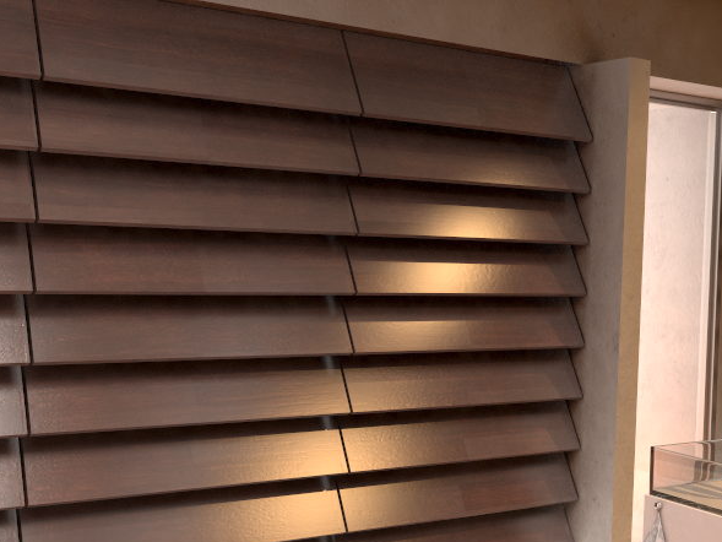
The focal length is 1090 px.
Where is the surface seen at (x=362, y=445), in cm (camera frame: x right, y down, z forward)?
(1, 56, 354)

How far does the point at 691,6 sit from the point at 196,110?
2.17m

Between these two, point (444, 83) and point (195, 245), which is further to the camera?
point (444, 83)

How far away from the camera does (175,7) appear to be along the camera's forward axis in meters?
3.27

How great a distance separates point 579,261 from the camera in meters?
4.00

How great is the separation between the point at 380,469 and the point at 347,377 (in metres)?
0.32

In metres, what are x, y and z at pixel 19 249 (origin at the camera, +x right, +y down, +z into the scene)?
(-0.91, -0.06, 2.99)

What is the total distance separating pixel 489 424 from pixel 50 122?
1.80 metres

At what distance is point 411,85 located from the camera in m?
3.60

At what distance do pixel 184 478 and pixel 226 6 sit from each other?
1.40 metres

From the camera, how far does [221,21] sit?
3.33 m

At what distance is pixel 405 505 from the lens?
3.62m

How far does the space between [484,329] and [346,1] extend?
1.20 m

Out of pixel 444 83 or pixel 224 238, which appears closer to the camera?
pixel 224 238

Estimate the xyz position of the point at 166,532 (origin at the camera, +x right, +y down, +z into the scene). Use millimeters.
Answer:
(-558, 753, 3206)

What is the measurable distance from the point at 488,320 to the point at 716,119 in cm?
174

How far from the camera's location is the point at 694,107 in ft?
15.4

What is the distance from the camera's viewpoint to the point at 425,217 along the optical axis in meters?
3.61

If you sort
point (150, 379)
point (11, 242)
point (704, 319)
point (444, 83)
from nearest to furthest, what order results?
1. point (11, 242)
2. point (150, 379)
3. point (444, 83)
4. point (704, 319)

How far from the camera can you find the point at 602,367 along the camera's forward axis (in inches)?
153

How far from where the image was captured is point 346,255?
352 cm

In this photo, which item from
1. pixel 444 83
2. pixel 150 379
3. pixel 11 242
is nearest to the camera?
pixel 11 242

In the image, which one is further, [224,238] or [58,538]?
[224,238]
